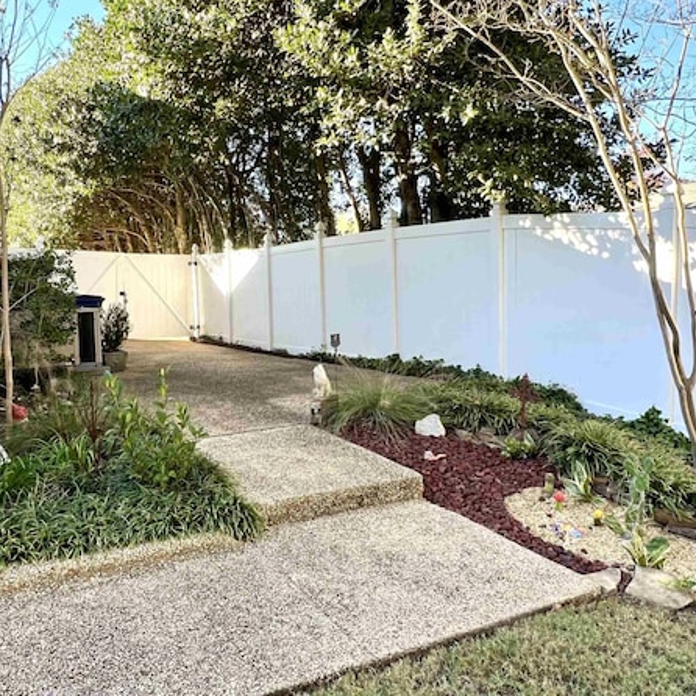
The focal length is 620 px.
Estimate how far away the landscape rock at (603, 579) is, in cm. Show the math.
Edges: (585, 577), (621, 577)
True size ~ 15.3 cm
Size in the image = 621 - 585 = 36 px
Depth = focal length * true size / size in the image = 620 * 15.3 / 36 = 263.5 cm
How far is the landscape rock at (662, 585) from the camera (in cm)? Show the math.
Edges: (629, 581), (693, 601)
True size ~ 27.7 cm
Size in the image = sqrt((693 - 629)**2 + (601 - 581)**2) = 67 px
Depth = focal length * true size / size in the image = 620 * 27.7 / 67 = 256.3 cm
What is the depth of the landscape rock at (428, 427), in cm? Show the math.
Edges: (414, 428), (445, 428)
True size ~ 22.3 cm
Size in the image = 445 - 414 = 31 px
Depth = focal length * true size / size in the image = 620 * 22.3 / 31 = 446.0 cm
